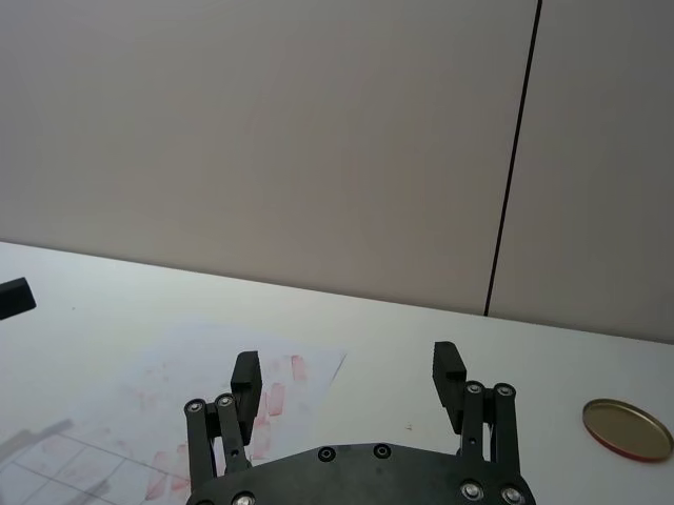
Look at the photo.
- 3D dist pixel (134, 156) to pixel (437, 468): 60.8 cm
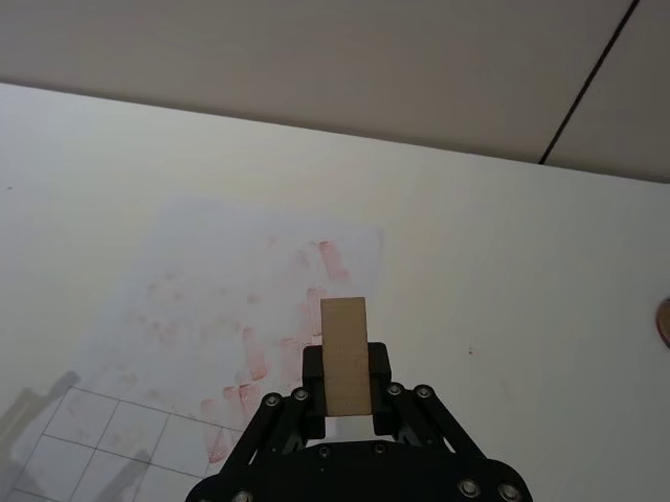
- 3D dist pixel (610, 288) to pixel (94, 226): 45.2 cm
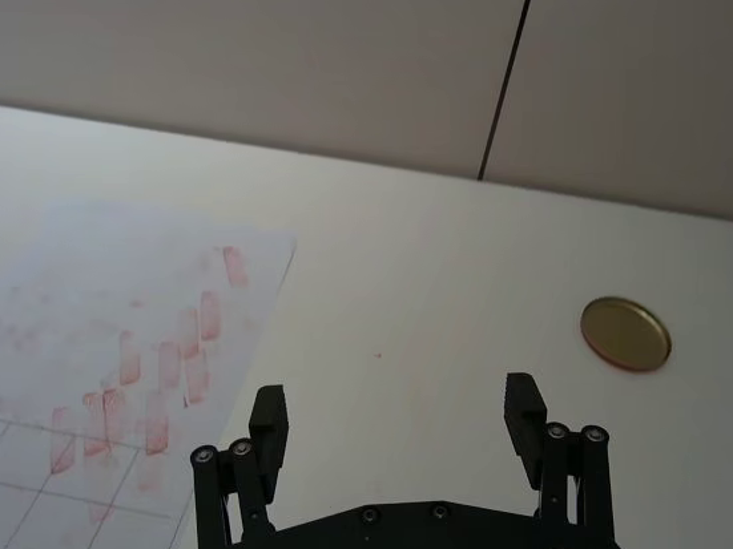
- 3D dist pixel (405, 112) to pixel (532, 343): 23.1 cm
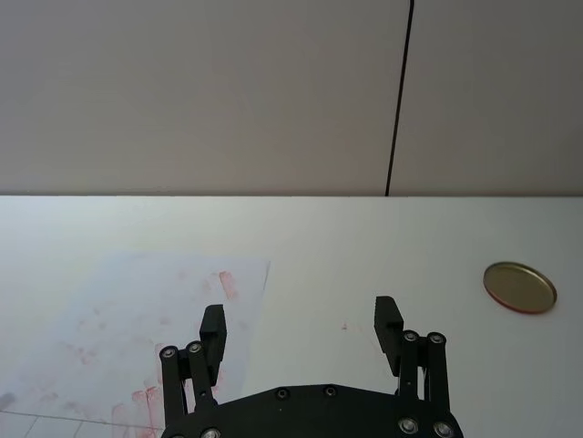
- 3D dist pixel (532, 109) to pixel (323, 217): 26.8 cm
